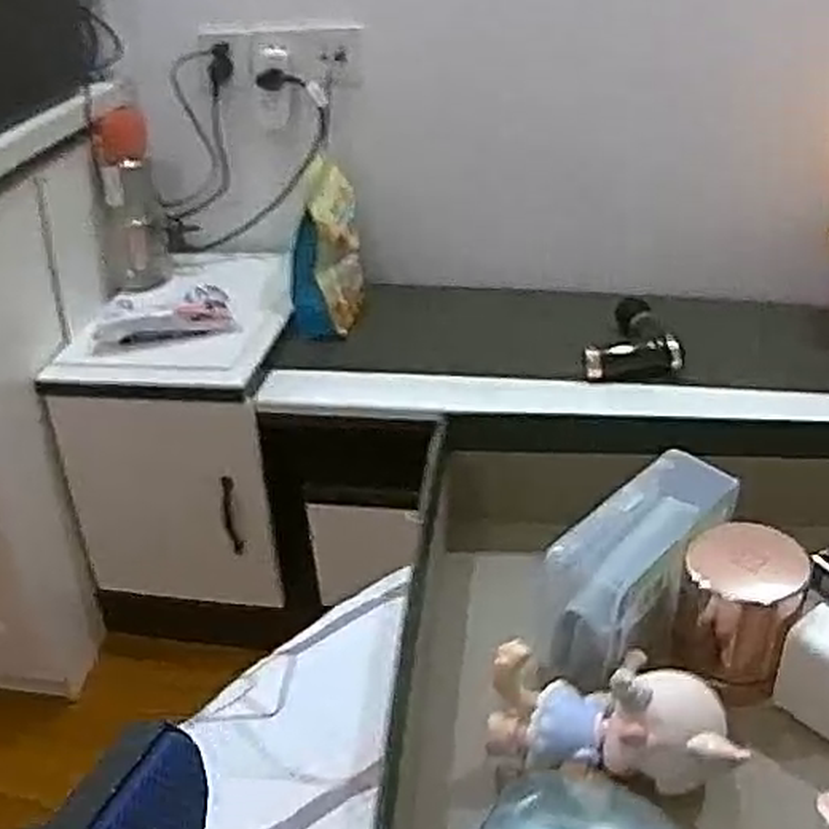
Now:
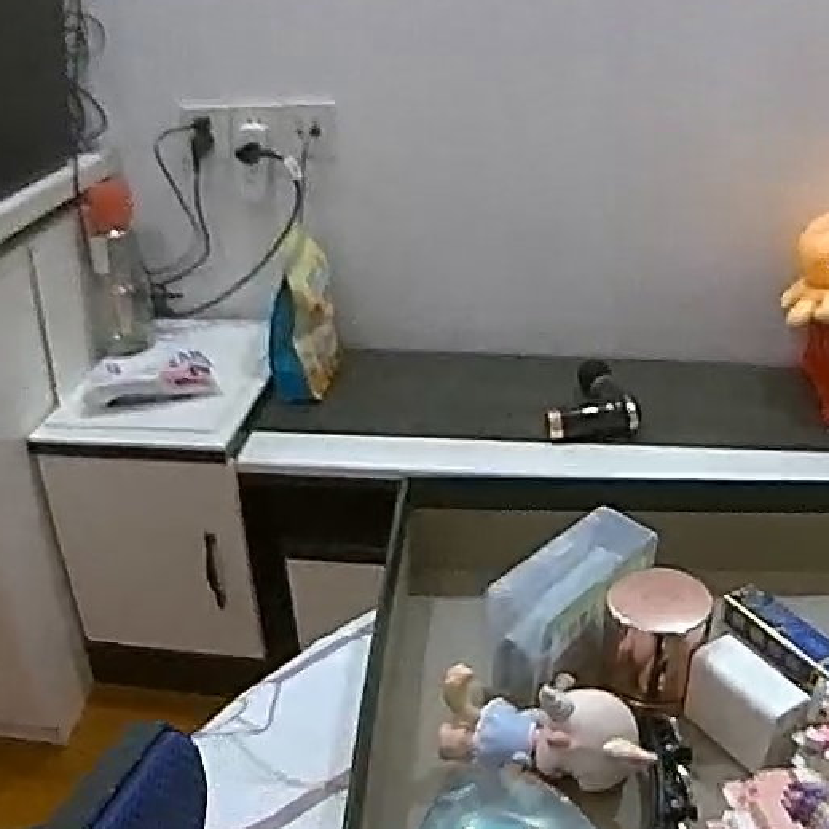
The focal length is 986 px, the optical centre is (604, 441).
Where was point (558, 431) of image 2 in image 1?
[597, 370]
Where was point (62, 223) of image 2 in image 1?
[73, 154]
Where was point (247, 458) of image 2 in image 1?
[268, 397]
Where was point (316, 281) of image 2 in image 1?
[340, 212]
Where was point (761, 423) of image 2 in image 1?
[809, 365]
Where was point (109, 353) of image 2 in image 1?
[122, 288]
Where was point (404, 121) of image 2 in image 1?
[434, 46]
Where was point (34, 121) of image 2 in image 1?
[43, 49]
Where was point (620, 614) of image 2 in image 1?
[701, 577]
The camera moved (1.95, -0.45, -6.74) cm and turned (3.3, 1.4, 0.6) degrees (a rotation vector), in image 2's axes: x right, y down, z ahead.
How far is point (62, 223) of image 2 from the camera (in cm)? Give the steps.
In image 1: (73, 154)
Lens distortion: too large to triangulate
Depth by eye ≈ 120.9 cm
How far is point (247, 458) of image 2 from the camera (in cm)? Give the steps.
In image 1: (268, 397)
Lens distortion: too large to triangulate
Depth by eye ≈ 119.7 cm
